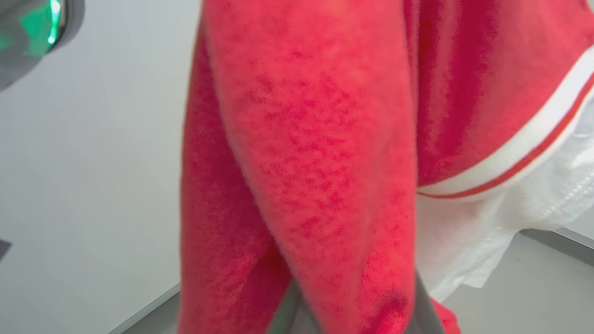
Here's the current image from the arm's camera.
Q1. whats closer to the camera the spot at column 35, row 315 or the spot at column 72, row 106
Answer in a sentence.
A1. Checking the spot at column 35, row 315 against the spot at column 72, row 106, the one with less depth is the spot at column 72, row 106.

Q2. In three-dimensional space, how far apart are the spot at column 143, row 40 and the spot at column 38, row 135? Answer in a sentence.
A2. Between the spot at column 143, row 40 and the spot at column 38, row 135, the distance is 15.8 centimetres.

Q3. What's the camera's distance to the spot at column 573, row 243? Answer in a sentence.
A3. From where the picture was taken, the spot at column 573, row 243 is about 50.7 centimetres away.

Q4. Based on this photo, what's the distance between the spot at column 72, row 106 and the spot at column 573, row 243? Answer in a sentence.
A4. A straight line from the spot at column 72, row 106 to the spot at column 573, row 243 would be 76.6 centimetres long.

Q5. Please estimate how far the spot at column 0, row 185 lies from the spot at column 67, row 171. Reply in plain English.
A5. Straight-line distance, the spot at column 0, row 185 to the spot at column 67, row 171: 6.3 centimetres.

